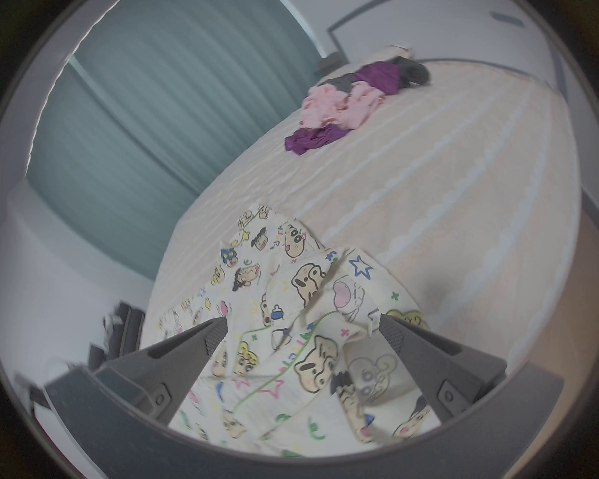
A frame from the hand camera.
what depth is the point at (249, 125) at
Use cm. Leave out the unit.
123.8
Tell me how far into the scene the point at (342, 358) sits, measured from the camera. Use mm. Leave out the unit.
116
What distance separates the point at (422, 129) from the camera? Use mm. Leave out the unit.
217
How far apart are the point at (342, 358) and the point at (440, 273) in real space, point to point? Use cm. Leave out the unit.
11.6
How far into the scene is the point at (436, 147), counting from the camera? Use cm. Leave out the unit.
18.2
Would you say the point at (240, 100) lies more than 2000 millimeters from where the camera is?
No
